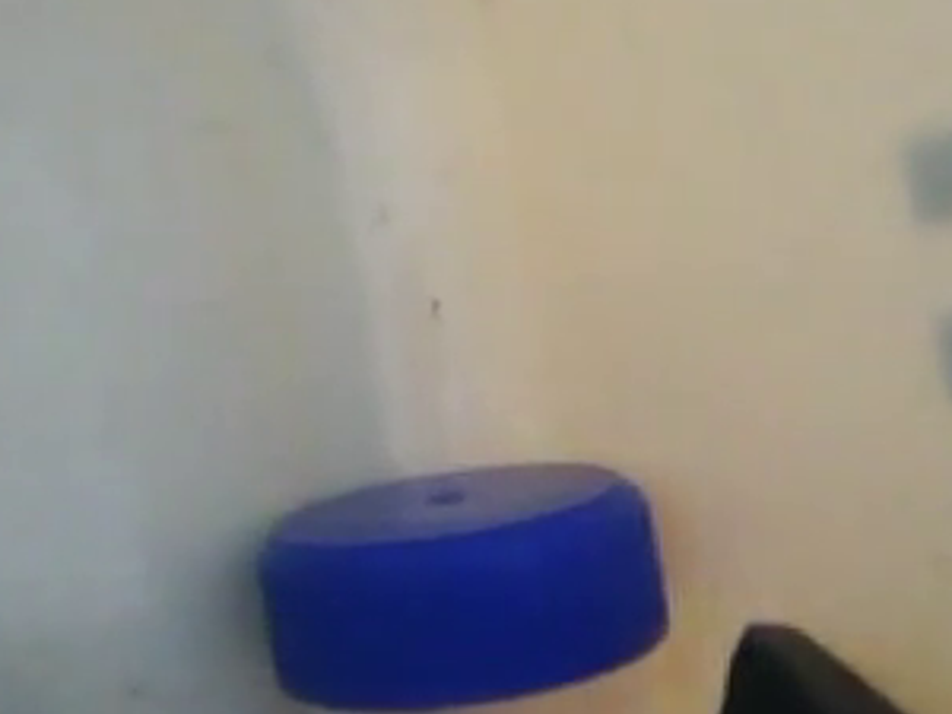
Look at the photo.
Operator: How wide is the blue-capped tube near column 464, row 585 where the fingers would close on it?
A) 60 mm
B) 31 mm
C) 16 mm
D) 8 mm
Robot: B)
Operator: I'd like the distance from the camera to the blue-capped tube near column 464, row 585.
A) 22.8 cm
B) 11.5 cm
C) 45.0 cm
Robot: B)
